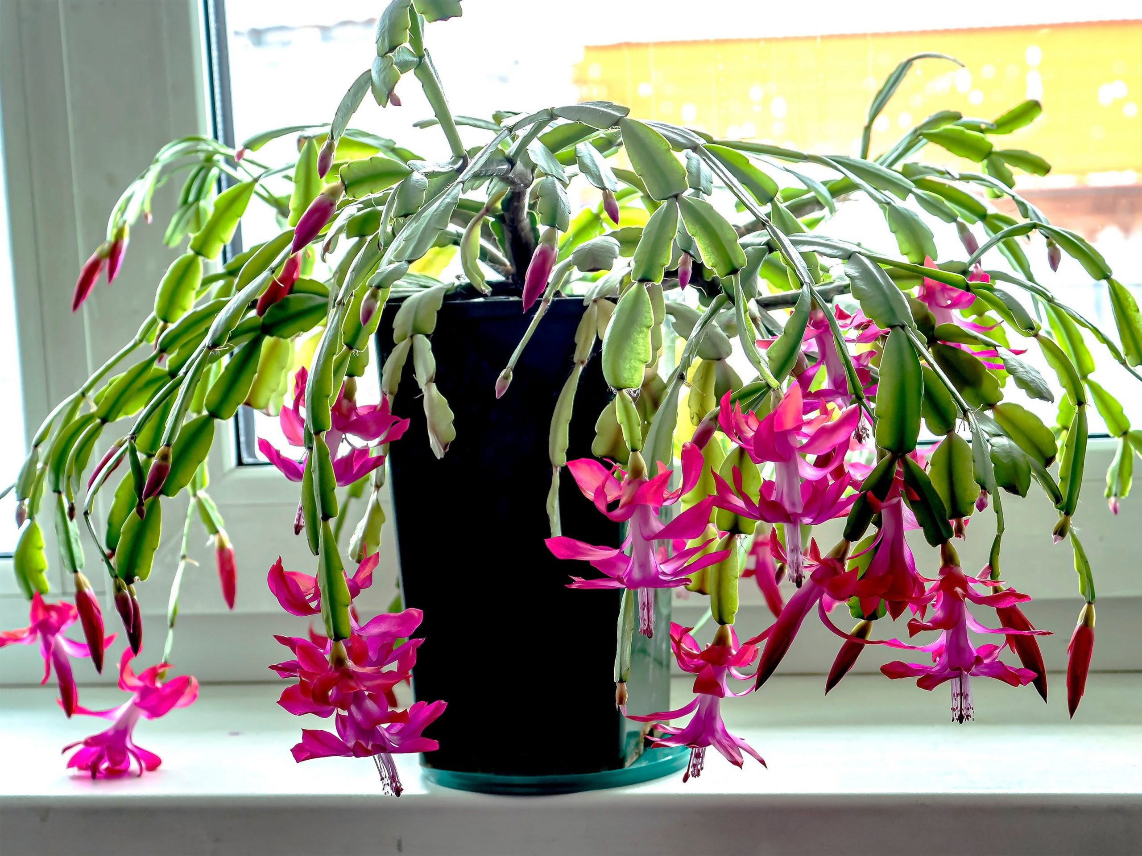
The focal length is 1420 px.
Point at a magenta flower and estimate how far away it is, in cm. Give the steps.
Location: (790, 466)
Endpoints: (790, 386), (800, 582)
Span in pixels = √((800 − 790)² + (582 − 386)²) = 196 px
True span ≈ 5.9 cm
Distance = focal length × true span ÷ span in pixels = 1420 × 5.9 ÷ 196 = 42.7 cm
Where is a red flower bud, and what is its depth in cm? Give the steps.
Location: (1079, 657)
Endpoints: (1071, 716), (1088, 604)
Span in pixels = √((1088 − 1071)² + (716 − 604)²) = 113 px
True span ≈ 3.9 cm
Distance = focal length × true span ÷ span in pixels = 1420 × 3.9 ÷ 113 = 49.0 cm
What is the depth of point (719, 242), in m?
0.431
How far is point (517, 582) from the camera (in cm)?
53.0
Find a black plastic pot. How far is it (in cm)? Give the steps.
Location: (505, 561)
Endpoints: (471, 300), (543, 773)
Span in pixels = √((543 − 471)² + (773 − 300)²) = 478 px
True span ≈ 17.9 cm
Distance = focal length × true span ÷ span in pixels = 1420 × 17.9 ÷ 478 = 53.2 cm
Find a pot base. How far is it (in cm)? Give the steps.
Location: (564, 783)
Endpoints: (429, 781), (688, 763)
Span in pixels = √((688 − 429)² + (781 − 763)²) = 260 px
True span ≈ 9.9 cm
Distance = focal length × true span ÷ span in pixels = 1420 × 9.9 ÷ 260 = 54.1 cm
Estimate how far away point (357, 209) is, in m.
0.522
